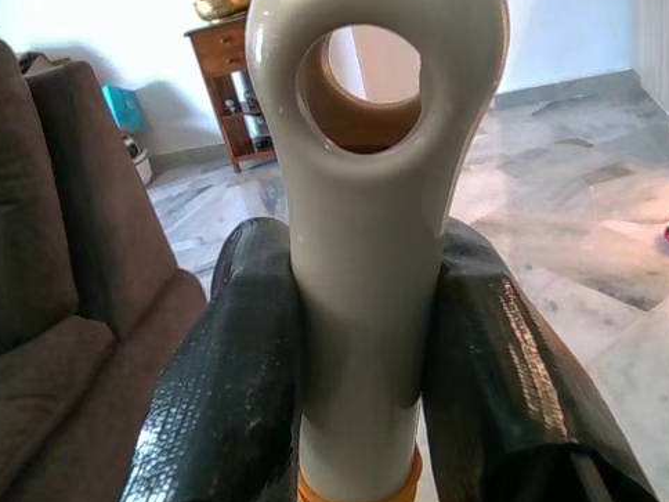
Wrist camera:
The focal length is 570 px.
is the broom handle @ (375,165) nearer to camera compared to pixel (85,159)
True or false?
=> True
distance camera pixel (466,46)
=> Somewhere near 6.1 centimetres.
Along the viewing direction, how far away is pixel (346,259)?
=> Looks like 7.0 centimetres.
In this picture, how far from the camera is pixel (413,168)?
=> Depth: 6.4 centimetres.
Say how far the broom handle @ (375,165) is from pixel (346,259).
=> It comes to 1.3 centimetres.
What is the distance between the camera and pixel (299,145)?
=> It's 6.6 centimetres away.
